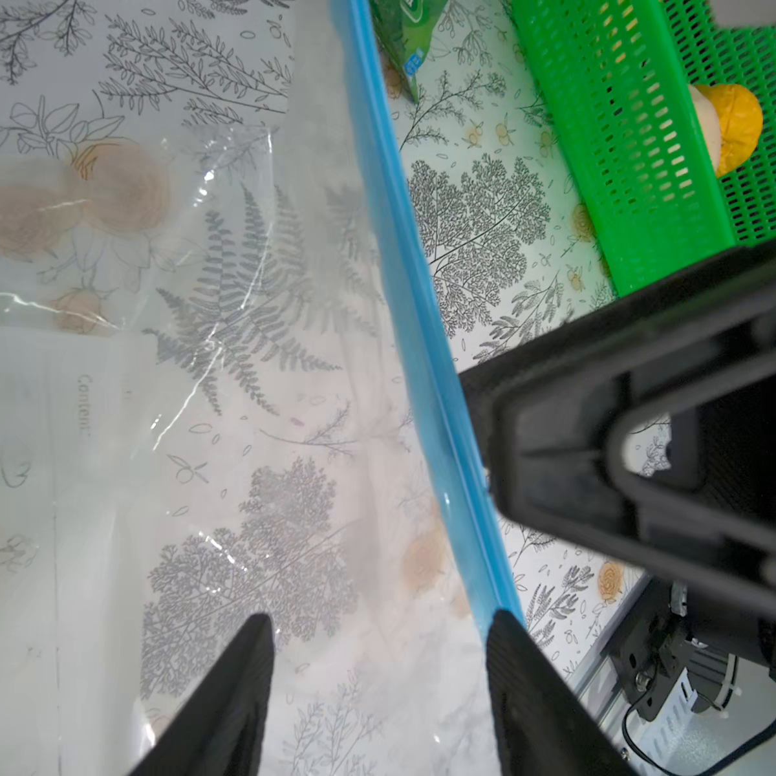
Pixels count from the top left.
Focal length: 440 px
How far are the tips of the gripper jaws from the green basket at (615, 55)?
about 14 inches
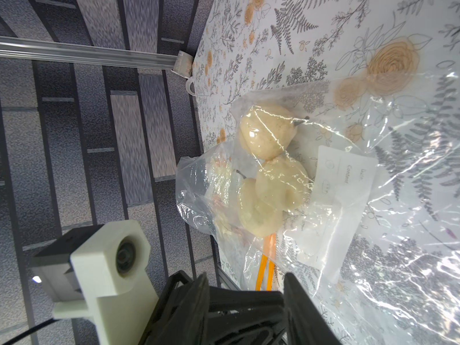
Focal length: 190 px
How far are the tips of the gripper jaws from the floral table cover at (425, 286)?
about 7 inches
